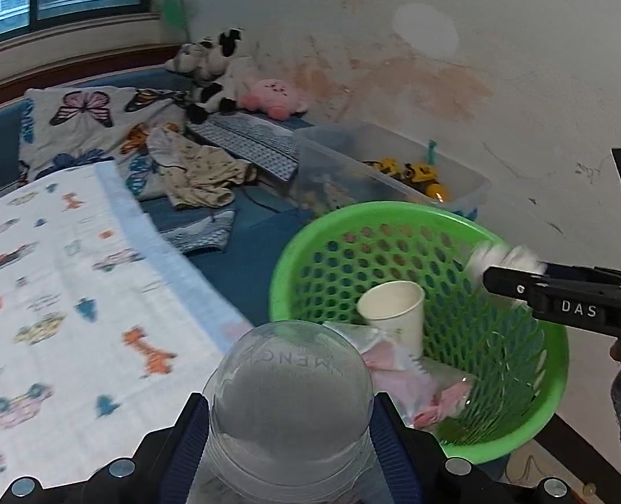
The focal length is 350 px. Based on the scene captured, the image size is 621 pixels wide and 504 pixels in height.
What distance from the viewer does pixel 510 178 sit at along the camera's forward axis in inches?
30.66

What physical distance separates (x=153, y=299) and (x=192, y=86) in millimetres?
1232

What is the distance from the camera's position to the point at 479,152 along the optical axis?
814mm

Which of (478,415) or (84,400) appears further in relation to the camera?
(478,415)

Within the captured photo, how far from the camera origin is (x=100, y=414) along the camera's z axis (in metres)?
0.178

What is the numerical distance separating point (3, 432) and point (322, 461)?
0.216 meters

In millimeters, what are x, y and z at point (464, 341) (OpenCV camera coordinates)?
(191, 103, 395)

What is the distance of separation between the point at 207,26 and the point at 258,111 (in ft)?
2.033

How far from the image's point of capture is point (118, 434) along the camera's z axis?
170 millimetres

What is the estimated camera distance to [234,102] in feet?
3.703

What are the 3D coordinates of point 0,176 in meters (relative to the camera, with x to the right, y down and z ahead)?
(-0.971, -0.299, 0.788)

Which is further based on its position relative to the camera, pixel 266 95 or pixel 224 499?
pixel 266 95

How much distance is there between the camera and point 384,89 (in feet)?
3.084

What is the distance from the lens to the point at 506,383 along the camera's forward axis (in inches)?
11.94

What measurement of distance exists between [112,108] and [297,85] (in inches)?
24.48

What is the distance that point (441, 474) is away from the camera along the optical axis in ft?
0.213

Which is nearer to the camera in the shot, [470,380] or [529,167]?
[470,380]

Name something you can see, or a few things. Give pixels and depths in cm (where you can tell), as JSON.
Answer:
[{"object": "clear plastic dome lid", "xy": [288, 409]}, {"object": "green basket", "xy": [322, 242], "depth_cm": 33.2}, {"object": "paper cup", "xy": [394, 308], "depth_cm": 38.8}]
